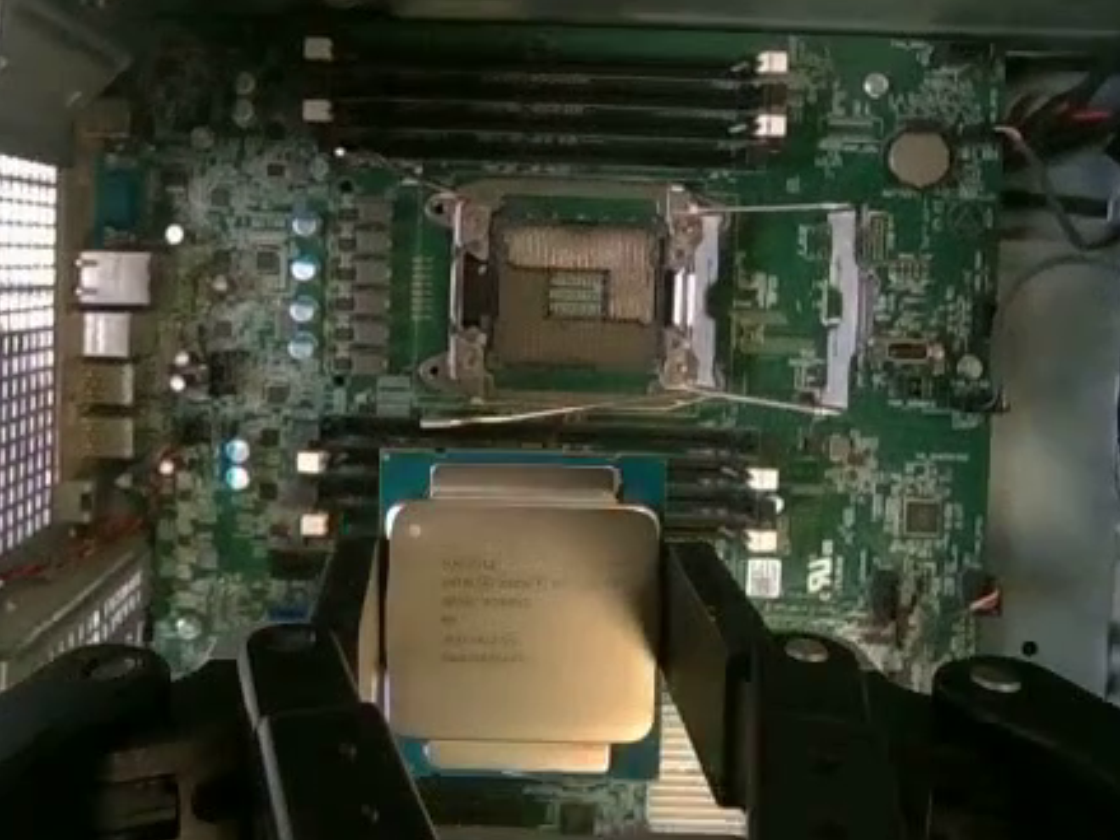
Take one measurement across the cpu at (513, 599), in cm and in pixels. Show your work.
Actual size ≈ 4.2 cm
Opposite edges: (510, 772), (517, 457)
Apparent size = sqrt((517 - 510)^2 + (772 - 457)^2) = 315 px
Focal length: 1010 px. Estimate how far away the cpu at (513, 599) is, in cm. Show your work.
Depth = focal length * actual size / apparent size = 1010 * 4.2 / 315 = 13.5 cm
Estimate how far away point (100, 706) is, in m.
0.09
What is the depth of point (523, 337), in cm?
34.1
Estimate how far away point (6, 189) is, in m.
0.27
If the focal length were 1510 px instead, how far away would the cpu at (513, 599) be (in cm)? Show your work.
Depth = focal length * actual size / apparent size = 1510 * 4.2 / 315 = 20.1 cm
